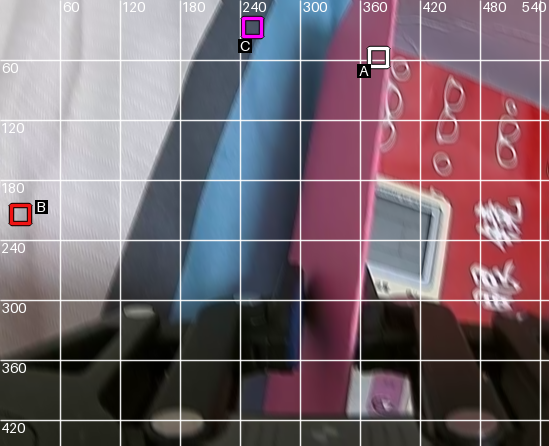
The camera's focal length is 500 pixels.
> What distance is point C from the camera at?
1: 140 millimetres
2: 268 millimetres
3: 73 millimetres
2
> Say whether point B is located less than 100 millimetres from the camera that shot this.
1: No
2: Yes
1
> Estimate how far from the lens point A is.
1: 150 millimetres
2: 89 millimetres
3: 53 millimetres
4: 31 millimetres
1
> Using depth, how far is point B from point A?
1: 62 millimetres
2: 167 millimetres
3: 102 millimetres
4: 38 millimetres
2
